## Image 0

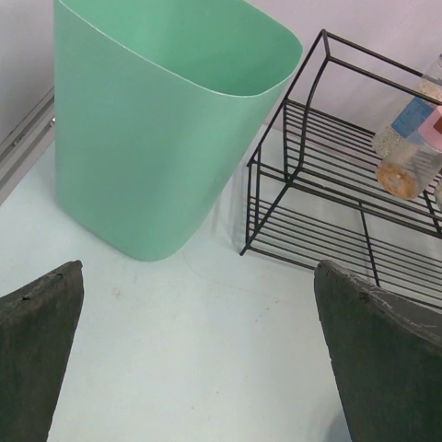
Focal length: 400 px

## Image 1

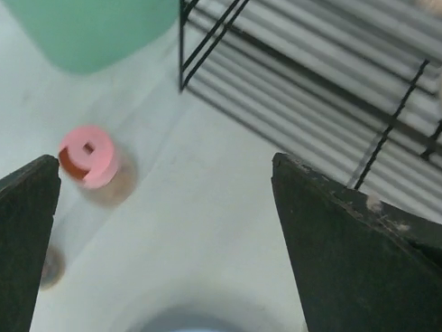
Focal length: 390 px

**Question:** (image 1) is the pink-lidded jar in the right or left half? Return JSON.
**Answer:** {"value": "left"}

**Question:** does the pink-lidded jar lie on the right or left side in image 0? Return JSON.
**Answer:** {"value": "right"}

